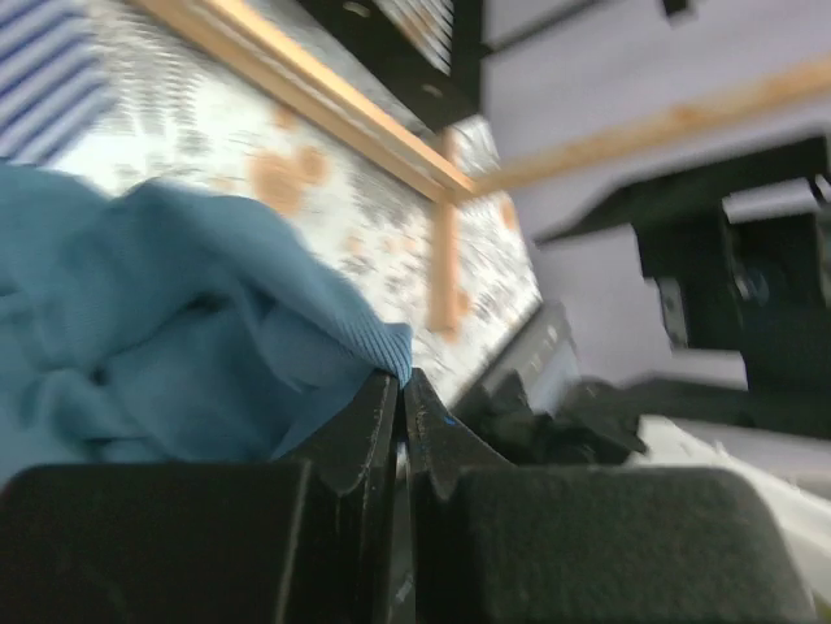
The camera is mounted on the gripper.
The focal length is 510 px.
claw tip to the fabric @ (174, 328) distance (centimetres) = 13.9
